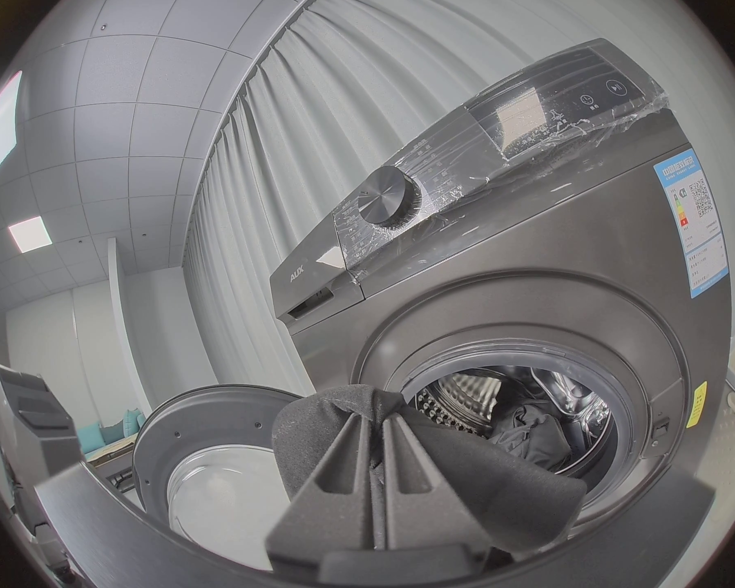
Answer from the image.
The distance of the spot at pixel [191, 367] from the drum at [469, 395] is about 415.4 cm.
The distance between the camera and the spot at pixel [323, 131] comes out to 86.5 cm.
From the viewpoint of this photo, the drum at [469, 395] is 50.5 cm away.
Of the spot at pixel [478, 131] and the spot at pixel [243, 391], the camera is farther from the spot at pixel [243, 391].
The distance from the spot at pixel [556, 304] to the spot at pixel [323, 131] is 113.6 cm.
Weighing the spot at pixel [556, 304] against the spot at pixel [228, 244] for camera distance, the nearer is the spot at pixel [556, 304].
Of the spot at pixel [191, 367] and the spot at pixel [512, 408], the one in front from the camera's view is the spot at pixel [512, 408].
